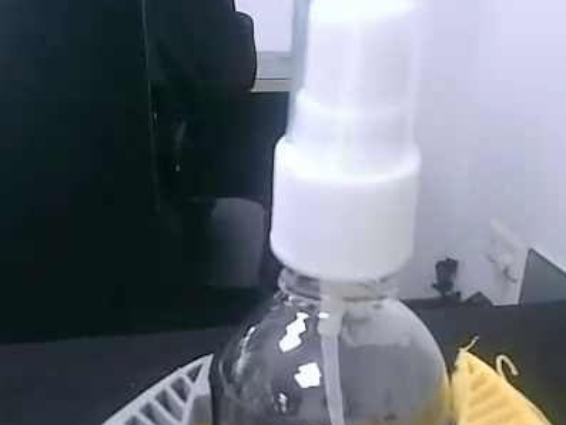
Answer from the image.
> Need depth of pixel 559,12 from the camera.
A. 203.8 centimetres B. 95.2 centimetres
B
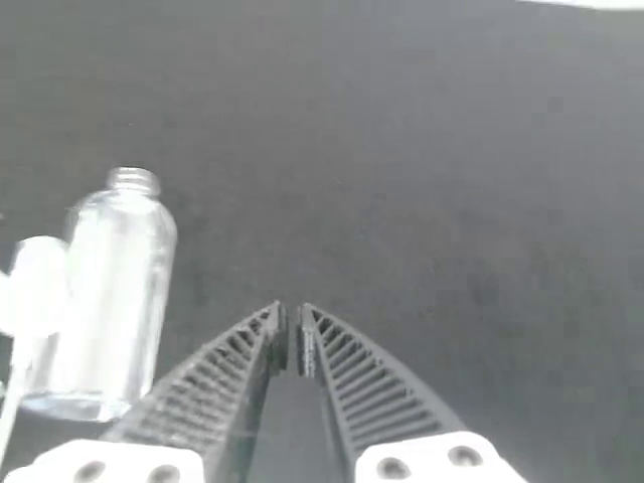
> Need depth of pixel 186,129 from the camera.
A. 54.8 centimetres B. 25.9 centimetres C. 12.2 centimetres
B
